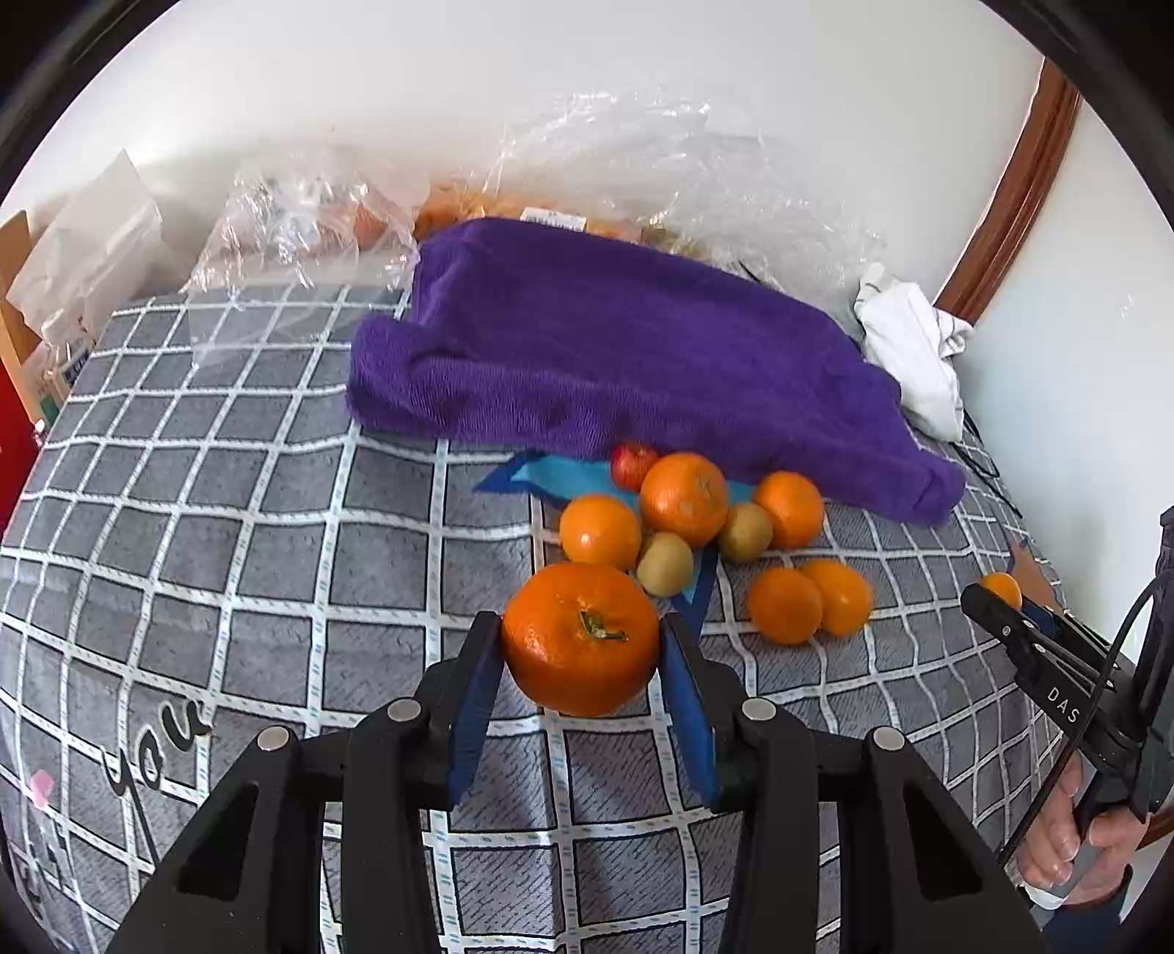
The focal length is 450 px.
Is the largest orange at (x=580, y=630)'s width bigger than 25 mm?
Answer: yes
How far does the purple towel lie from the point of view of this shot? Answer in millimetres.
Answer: approx. 263 mm
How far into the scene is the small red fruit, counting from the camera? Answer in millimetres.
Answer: approx. 203 mm
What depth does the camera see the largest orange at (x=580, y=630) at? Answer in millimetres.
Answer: approx. 102 mm
